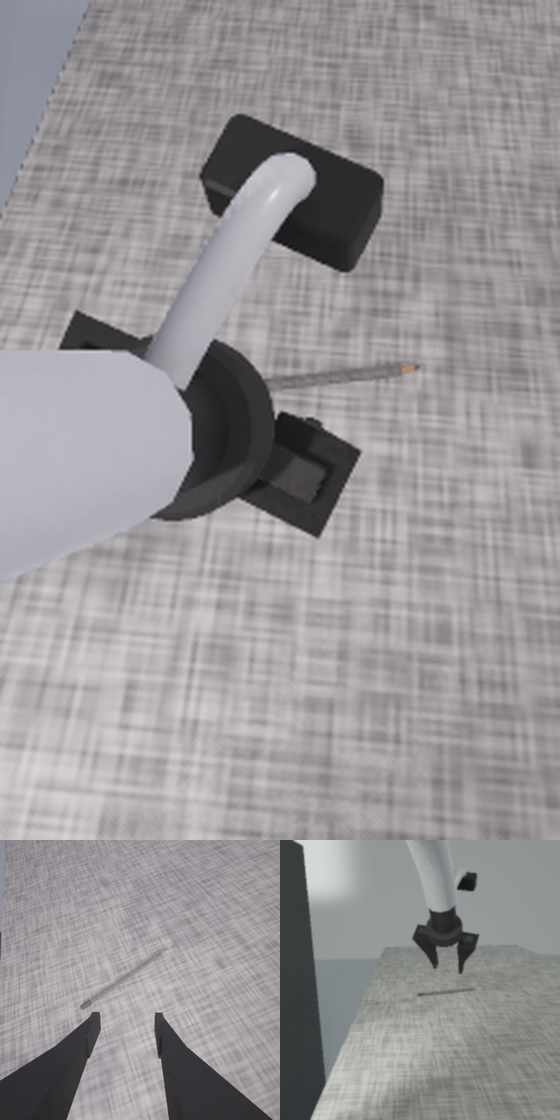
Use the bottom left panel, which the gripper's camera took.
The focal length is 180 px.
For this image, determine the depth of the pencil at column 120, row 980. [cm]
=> 25.3 cm.
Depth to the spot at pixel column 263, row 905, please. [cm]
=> 29.1 cm.
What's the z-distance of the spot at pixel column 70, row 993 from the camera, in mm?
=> 262 mm.
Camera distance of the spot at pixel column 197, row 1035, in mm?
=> 211 mm.
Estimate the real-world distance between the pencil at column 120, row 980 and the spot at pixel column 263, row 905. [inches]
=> 10.1 in.
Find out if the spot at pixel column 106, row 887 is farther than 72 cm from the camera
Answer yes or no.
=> No.
